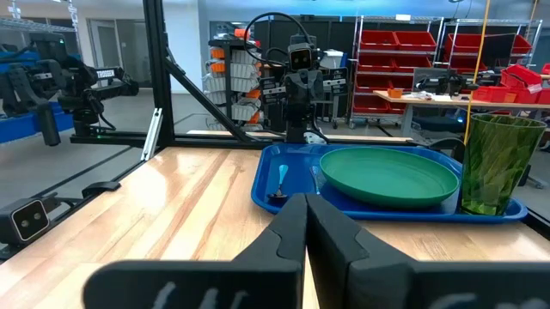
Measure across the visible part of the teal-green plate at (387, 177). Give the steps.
Real size ≈ 22.9 cm
Edges: (323, 170), (457, 186)
Size in the image = √((457 − 323)² + (186 − 170)²) = 135 px
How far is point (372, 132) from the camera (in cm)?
374.5
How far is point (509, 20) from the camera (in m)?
3.873
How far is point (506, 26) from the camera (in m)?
3.851
